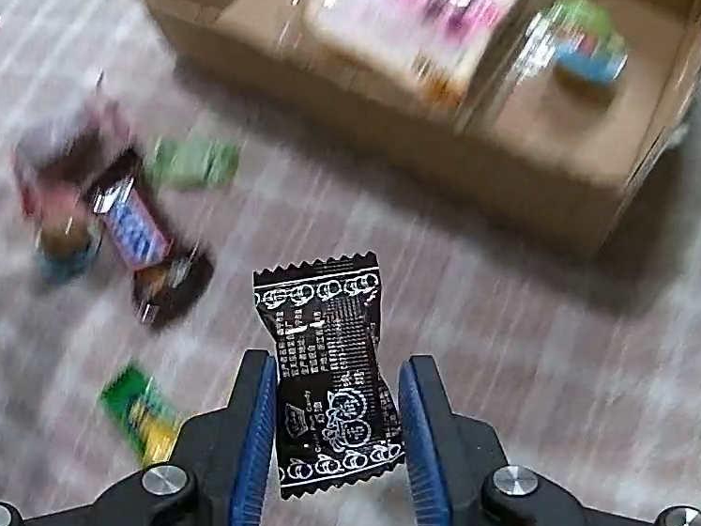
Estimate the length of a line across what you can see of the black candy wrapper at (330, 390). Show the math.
Real span: about 4.9 cm
Endpoints: (313, 261), (344, 486)
Span in pixels = sqrt((344 - 313)^2 + (486 - 261)^2) = 227 px
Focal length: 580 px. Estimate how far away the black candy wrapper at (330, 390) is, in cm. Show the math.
Distance = focal length * real span / span in pixels = 580 * 4.9 / 227 = 12.5 cm
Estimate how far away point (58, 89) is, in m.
0.331
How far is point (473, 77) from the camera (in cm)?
23.4
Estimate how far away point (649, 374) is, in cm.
19.4
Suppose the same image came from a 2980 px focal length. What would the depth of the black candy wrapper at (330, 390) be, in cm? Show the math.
Distance = focal length * real span / span in pixels = 2980 * 4.9 / 227 = 64.3 cm
